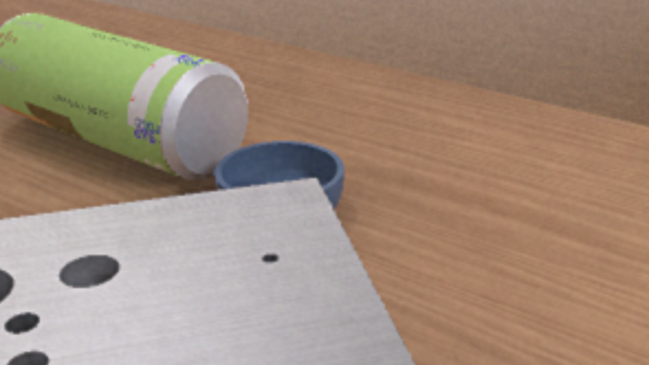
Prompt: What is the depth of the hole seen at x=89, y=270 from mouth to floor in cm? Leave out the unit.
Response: 0.8

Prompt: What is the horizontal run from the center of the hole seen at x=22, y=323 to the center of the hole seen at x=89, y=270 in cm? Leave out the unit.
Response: 2.8

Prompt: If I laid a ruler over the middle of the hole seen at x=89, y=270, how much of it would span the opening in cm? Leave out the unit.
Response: 1.8

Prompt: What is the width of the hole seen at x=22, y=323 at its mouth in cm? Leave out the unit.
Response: 0.9

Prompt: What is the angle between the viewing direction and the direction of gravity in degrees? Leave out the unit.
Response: 62

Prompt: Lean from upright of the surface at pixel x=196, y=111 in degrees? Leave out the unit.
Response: 0

